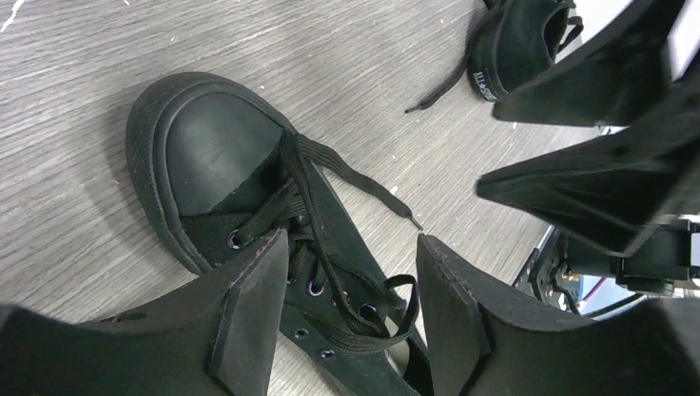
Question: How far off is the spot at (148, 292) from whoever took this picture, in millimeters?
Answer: Roughly 201 millimeters

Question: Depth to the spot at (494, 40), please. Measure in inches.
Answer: Roughly 14.7 inches

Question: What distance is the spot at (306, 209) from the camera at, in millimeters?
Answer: Roughly 206 millimeters

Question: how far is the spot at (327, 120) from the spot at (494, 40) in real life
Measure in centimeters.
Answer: Roughly 20.1 centimeters

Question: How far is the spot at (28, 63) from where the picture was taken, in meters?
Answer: Roughly 0.169 meters

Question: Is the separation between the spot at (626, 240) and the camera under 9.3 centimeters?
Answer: No

